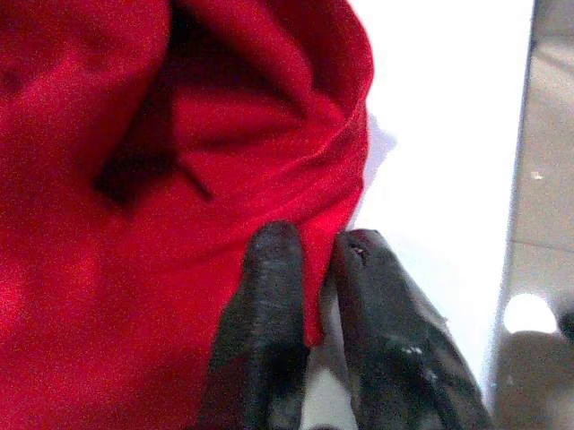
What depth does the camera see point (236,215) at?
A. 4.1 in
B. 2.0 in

A. 4.1 in

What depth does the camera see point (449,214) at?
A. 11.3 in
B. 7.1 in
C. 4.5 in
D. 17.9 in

C. 4.5 in

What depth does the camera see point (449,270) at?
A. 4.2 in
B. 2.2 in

A. 4.2 in

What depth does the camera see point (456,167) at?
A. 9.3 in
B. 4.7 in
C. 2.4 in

B. 4.7 in

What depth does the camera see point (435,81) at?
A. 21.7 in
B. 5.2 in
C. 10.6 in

B. 5.2 in

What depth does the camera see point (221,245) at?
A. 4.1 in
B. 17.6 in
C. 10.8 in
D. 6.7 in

A. 4.1 in

